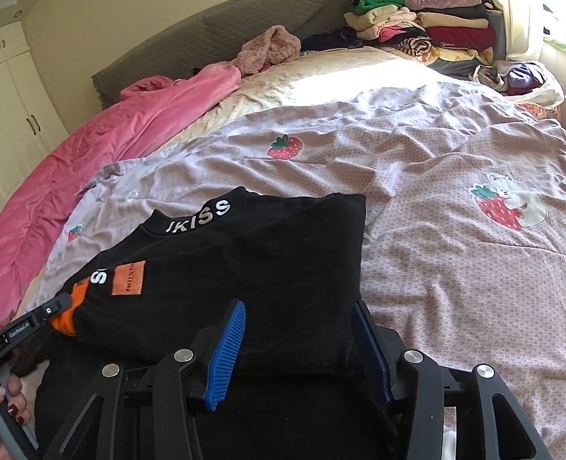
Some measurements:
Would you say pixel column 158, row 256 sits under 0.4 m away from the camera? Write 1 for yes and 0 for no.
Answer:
1
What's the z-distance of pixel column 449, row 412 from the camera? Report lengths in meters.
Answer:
Depth: 0.096 m.
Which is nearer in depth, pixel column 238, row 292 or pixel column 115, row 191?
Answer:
Pixel column 238, row 292 is closer to the camera.
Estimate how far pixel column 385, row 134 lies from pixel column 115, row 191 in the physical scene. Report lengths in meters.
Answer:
They're about 0.582 m apart.
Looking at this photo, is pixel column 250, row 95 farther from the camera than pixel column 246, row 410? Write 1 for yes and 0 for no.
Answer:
1
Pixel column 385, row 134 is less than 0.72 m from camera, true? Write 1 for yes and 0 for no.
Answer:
1
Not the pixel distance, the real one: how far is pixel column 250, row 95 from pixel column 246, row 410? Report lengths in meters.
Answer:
0.927 m
